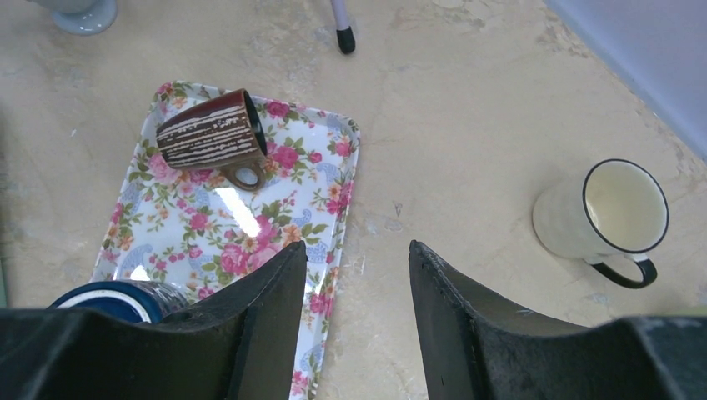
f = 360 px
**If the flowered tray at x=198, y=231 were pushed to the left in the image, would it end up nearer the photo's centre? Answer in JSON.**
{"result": "no"}

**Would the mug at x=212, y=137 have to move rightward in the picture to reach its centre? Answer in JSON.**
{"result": "yes"}

